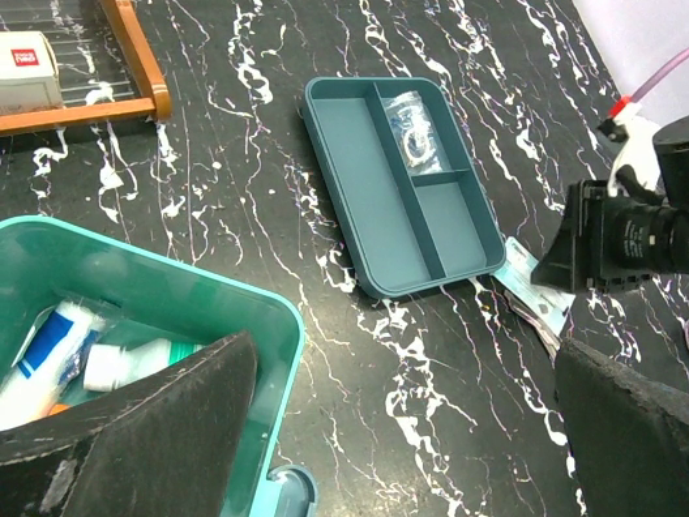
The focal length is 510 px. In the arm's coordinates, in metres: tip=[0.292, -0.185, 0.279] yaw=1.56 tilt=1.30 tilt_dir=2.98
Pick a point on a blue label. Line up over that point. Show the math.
Blue label: at (56, 325)
Where the gripper would land: (276, 409)
Gap right in the picture ~ -0.116 m
Gap up in the picture ~ 0.051 m
Picture right, in the arm's axes = (cos(yaw), sin(yaw)) = (cos(1.56), sin(1.56)) = (0.011, 1.000)
Picture up, in the arm's axes = (-sin(yaw), cos(yaw)) = (-1.000, 0.011)
Move = gap right * picture right + gap up * picture up = -0.116 * (0.011, 1.000) + 0.051 * (-1.000, 0.011) = (-0.052, -0.115) m
Target = tip + move = (0.292, -0.185) + (-0.052, -0.115) = (0.240, -0.300) m
Length of the move = sqrt((-0.052)**2 + (-0.115)**2) = 0.126 m
Lined up already (within 0.02 m)? 0.126 >= 0.02, so no
